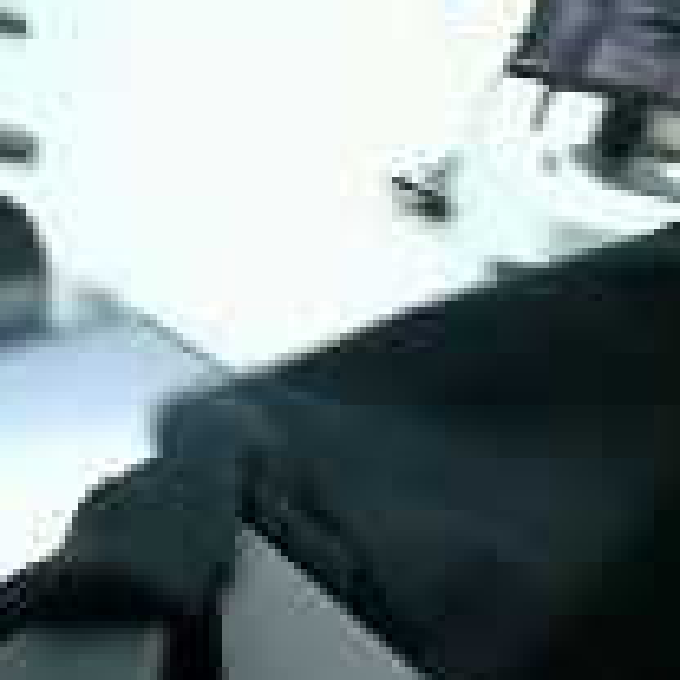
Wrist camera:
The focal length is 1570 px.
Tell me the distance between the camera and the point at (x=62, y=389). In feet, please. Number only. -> 4
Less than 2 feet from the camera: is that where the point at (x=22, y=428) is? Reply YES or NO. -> NO
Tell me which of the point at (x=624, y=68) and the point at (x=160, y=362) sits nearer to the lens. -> point at (x=160, y=362)
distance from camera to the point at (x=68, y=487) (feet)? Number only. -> 4
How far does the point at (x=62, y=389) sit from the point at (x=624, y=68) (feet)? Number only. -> 4
